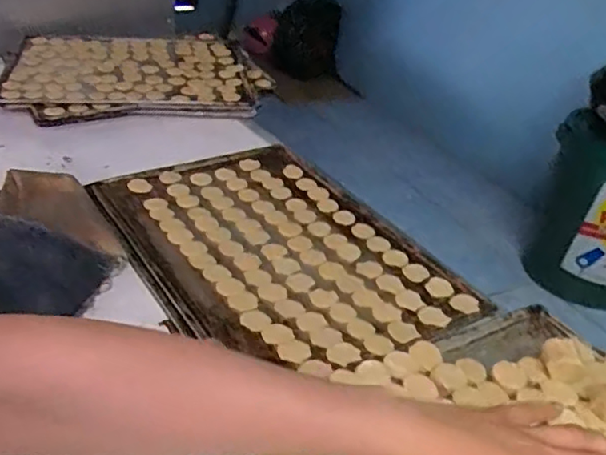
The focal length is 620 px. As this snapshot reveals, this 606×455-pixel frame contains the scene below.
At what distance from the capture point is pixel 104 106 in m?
1.020

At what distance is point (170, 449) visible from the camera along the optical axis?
1.245 feet

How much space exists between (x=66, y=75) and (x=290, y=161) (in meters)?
0.469

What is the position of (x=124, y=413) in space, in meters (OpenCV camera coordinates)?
(-0.102, 0.107, 0.347)

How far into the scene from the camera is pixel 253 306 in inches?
27.12

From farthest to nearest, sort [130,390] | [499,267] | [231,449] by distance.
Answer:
1. [499,267]
2. [231,449]
3. [130,390]

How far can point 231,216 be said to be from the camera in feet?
2.733

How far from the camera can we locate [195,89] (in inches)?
43.91

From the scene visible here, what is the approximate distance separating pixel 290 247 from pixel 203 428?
431mm

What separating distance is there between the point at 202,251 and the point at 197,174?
188 millimetres

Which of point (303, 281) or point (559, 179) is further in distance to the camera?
point (559, 179)

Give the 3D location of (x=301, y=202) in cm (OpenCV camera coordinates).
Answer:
(-0.3, -3.6, 88.5)

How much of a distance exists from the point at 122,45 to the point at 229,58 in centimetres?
22.0

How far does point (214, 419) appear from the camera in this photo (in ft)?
1.221

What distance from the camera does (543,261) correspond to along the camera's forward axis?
2.362m

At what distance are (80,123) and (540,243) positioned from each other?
1884mm

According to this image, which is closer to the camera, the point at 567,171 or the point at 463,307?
the point at 463,307

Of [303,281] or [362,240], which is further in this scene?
[362,240]

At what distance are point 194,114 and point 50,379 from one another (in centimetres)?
79.6

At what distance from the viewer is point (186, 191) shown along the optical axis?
2.853 feet

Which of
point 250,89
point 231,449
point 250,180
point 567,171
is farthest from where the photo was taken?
point 567,171

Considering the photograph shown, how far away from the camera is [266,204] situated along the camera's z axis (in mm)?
872

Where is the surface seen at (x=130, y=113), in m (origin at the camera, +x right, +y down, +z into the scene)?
(-0.297, -0.197, 1.035)
